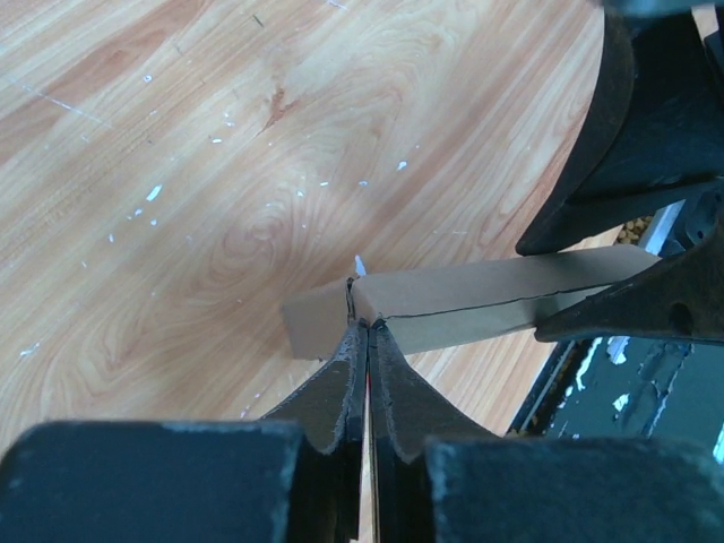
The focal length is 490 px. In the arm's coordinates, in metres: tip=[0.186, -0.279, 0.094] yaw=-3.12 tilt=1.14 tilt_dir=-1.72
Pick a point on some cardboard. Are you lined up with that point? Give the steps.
Cardboard: pixel (453, 306)
Spot straight below the gripper: (312, 348)
Error right in the picture ≈ 0.023 m
Error up in the picture ≈ 0.009 m
Picture right, in the arm's axes = (cos(yaw), sin(yaw)) = (cos(-3.12), sin(-3.12)) = (-1.000, -0.022)
Picture up, in the arm's axes = (-sin(yaw), cos(yaw)) = (0.022, -1.000)
Move = error right × picture right + error up × picture up = 0.023 × (-1.000, -0.022) + 0.009 × (0.022, -1.000) = (-0.023, -0.010) m
Goal = tip + move = (0.186, -0.279) + (-0.023, -0.010) = (0.163, -0.289) m
Length of the move = √((-0.023)² + (-0.010)²) = 0.025 m
Lined up (within 0.02 m)? 0.025 ≥ 0.02, so no
